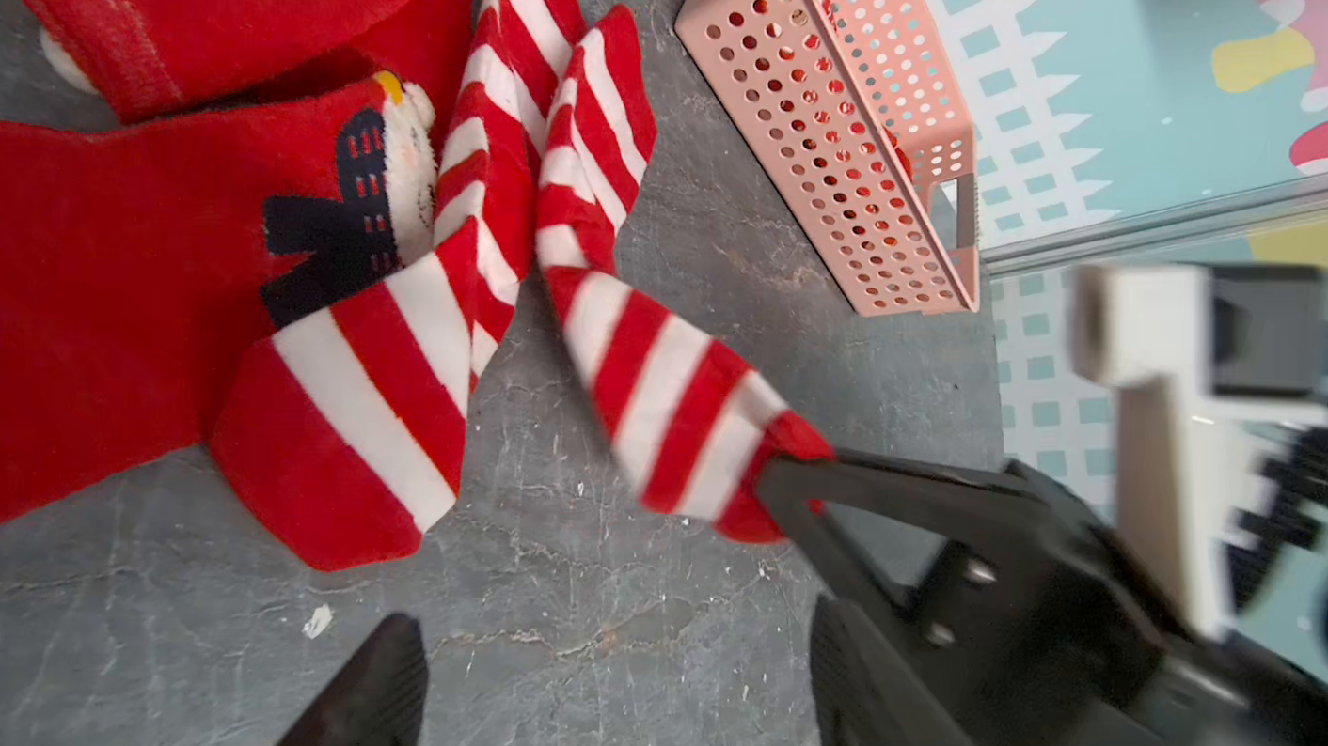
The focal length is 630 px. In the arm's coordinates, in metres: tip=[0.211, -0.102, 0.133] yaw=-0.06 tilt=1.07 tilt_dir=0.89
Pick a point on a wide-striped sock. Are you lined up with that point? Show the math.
Wide-striped sock: at (695, 418)
Going straight down, the gripper lands at: (292, 592)
Offset right in the picture ≈ 0.104 m
Offset up in the picture ≈ 0.049 m
Picture right, in the arm's axes = (cos(yaw), sin(yaw)) = (cos(-0.06), sin(-0.06)) = (0.998, -0.060)
Picture up, in the arm's axes = (-sin(yaw), cos(yaw)) = (0.060, 0.998)
Move = offset right × picture right + offset up × picture up = 0.104 × (0.998, -0.060) + 0.049 × (0.060, 0.998) = (0.107, 0.043) m
Target = tip + move = (0.211, -0.102) + (0.107, 0.043) = (0.318, -0.059) m
Length of the move = √(0.107² + 0.043²) = 0.115 m
Lined up (within 0.02 m)? 0.115 ≥ 0.02, so no
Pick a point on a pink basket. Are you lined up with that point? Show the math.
Pink basket: at (808, 35)
Going straight down, the gripper lands at: (292, 592)
Offset right in the picture ≈ 0.197 m
Offset up in the picture ≈ 0.248 m
Picture right, in the arm's axes = (cos(yaw), sin(yaw)) = (cos(-0.06), sin(-0.06)) = (0.998, -0.060)
Picture up, in the arm's axes = (-sin(yaw), cos(yaw)) = (0.060, 0.998)
Move = offset right × picture right + offset up × picture up = 0.197 × (0.998, -0.060) + 0.248 × (0.060, 0.998) = (0.211, 0.236) m
Target = tip + move = (0.211, -0.102) + (0.211, 0.236) = (0.422, 0.134) m
Length of the move = √(0.211² + 0.236²) = 0.317 m
Lined up (within 0.02 m)? 0.317 ≥ 0.02, so no
